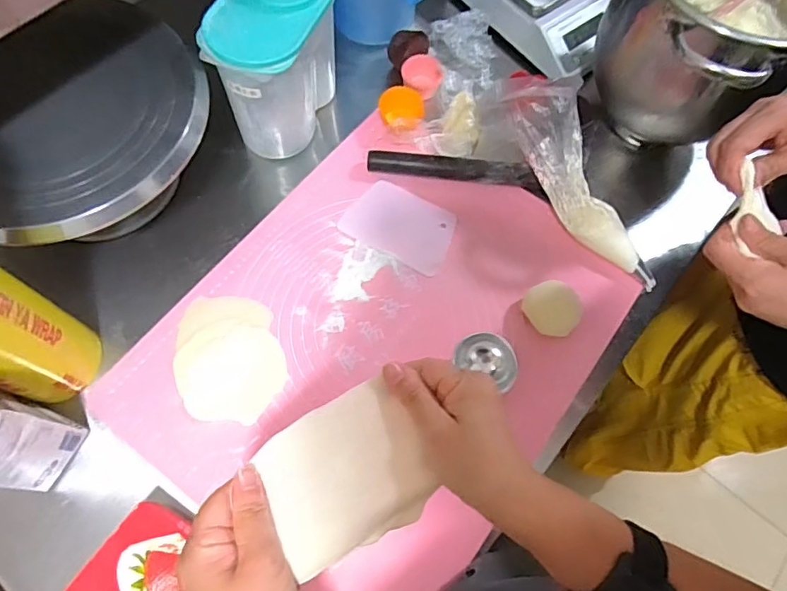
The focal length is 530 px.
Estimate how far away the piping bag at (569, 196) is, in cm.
60.9
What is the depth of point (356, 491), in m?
0.327
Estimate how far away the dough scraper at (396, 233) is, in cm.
62.2
